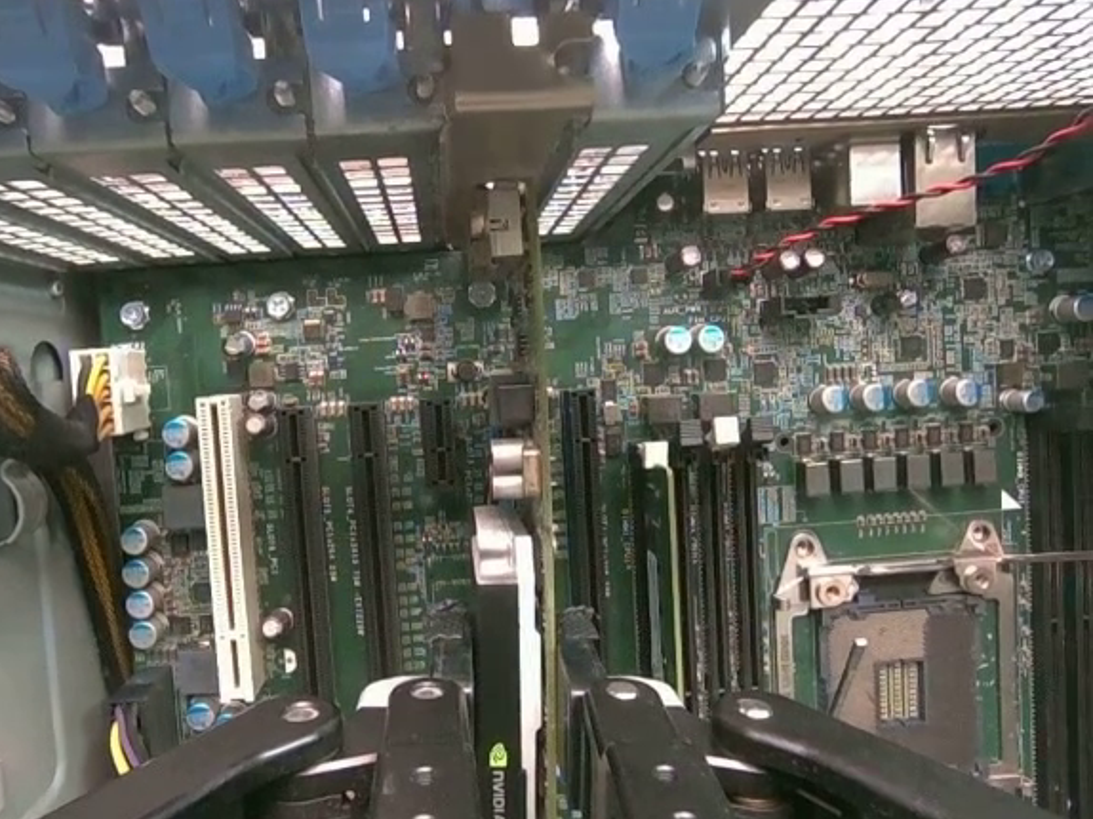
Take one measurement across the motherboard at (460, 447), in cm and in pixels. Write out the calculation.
True size ≈ 26.7 cm
Endpoints: (150, 424), (1033, 490)
Apparent size = √((1033 - 150)² + (490 - 424)²) = 885 px
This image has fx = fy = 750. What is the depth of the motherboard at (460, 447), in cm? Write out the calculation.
Depth = focal length × true size / apparent size = 750 × 26.7 / 885 = 22.6 cm
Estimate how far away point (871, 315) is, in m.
0.225
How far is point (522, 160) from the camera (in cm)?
12.9
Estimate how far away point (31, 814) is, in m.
0.178
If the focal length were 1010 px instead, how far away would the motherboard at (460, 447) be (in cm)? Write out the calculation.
Depth = focal length × true size / apparent size = 1010 × 26.7 / 885 = 30.5 cm
